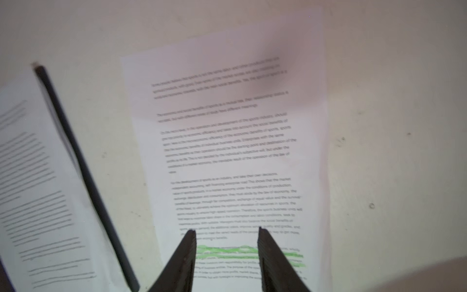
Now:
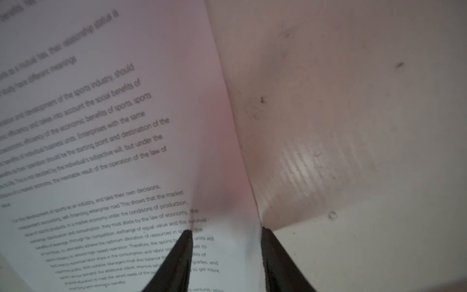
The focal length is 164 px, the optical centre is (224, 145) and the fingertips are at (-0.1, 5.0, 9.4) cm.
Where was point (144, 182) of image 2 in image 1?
[268, 170]
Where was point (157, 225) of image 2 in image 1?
[266, 197]
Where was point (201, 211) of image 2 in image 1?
[298, 191]
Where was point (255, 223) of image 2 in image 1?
[327, 204]
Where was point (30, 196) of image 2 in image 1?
[192, 169]
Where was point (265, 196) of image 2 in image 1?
[335, 188]
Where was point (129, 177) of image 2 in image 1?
[260, 166]
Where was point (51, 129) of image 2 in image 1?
[228, 134]
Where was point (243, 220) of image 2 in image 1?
[321, 201]
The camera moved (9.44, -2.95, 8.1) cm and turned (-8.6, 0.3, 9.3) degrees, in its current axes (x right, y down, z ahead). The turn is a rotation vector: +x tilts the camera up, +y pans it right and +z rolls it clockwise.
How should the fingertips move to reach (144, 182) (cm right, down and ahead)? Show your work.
In image 1: (268, 170)
Lens distortion: small
Corrected for the turn = (268, 170) rotated by (8.6, -0.3, -9.3) degrees = (268, 138)
Parallax in x = 268 − 144 = 124 px
Pixels from centre = 268 − 224 = 44 px
Depth = (focal length × move right − pixels from centre × move ahead) / parallax = (164 × 9.44 − 44 × 8.1) / 124 = (1548.16 − 356.4) / 124 = 1191.76 / 124 = 9.6 cm
Right of the camera ≈ -4.7 cm
Down from the camera ≈ 2.0 cm
Offset = (right, down, depth) − fingertips = (-4.7, 2.0, 9.6) − (-0.1, 5.0, 9.4) = (-4.6, -3.0, 0.2) cm
If I closed now, would that point be between the fingertips? no
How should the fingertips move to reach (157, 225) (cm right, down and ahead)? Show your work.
In image 1: (266, 197)
Lens distortion: small
Corrected for the turn = (266, 197) rotated by (8.6, -0.3, -9.3) degrees = (269, 164)
Parallax in x = 269 − 157 = 112 px
Pixels from centre = 269 − 224 = 45 px
Depth = (focal length × move right − pixels from centre × move ahead) / parallax = (164 × 9.44 − 45 × 8.1) / 112 = (1548.16 − 364.5) / 112 = 1183.66 / 112 = 10.6 cm
Right of the camera ≈ -4.3 cm
Down from the camera ≈ 4.8 cm
Offset = (right, down, depth) − fingertips = (-4.3, 4.8, 10.6) − (-0.1, 5.0, 9.4) = (-4.2, -0.2, 1.2) cm
If I closed now, would that point be between the fingertips? maybe
